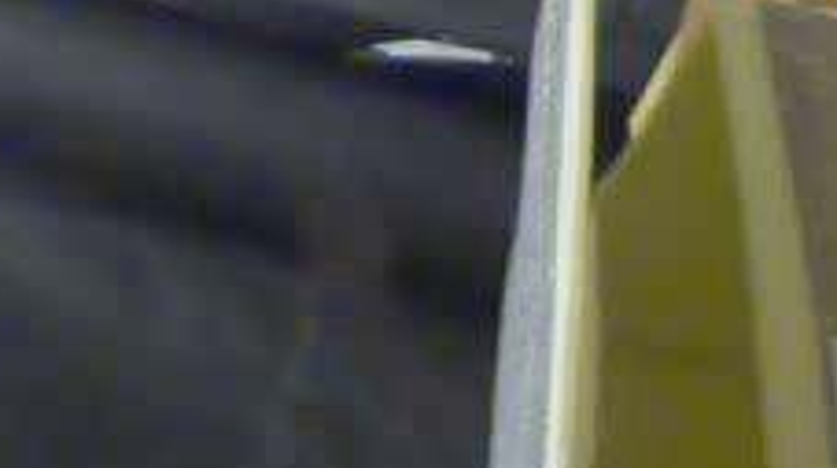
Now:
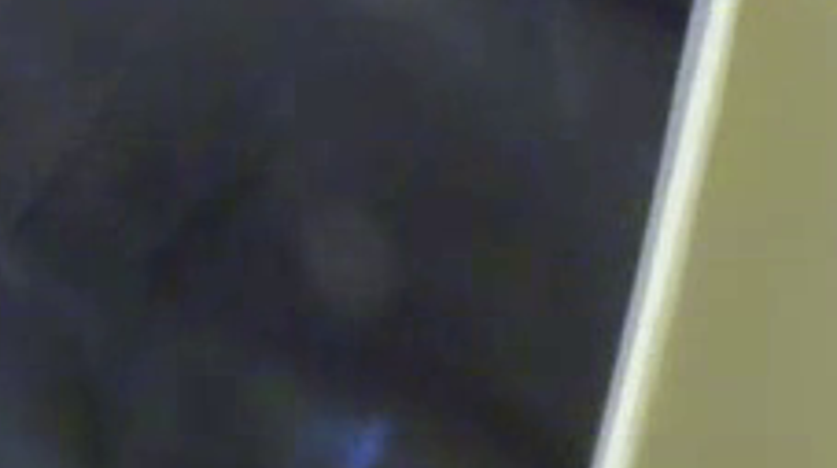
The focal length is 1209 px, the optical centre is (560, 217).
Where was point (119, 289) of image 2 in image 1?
out of view
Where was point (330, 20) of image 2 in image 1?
out of view
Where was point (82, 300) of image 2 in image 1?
out of view
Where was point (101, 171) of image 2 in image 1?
out of view
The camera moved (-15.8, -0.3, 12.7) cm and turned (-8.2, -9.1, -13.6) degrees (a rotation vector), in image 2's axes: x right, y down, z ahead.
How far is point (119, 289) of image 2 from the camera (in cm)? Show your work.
Same point in image 1: out of view, so can't triangulate
Estimated depth ≈ 69.7 cm
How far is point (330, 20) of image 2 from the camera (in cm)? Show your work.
Same point in image 1: out of view, so can't triangulate
Estimated depth ≈ 80.3 cm
